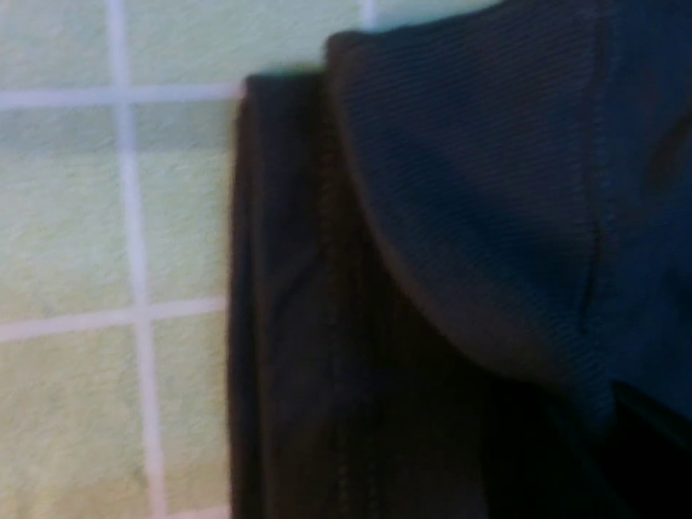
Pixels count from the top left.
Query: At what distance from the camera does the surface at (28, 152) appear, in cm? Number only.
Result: 10
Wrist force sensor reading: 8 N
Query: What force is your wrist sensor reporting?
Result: 8 N
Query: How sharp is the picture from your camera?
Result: Rather soft and blurry
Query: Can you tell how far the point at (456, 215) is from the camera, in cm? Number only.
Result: 12
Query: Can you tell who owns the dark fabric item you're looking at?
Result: No, I can't tell who owns it from the photo.
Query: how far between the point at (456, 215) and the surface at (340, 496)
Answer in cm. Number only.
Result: 5
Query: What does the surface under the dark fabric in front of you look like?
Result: Pale greenish with a white grid
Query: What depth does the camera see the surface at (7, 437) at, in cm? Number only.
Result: 10
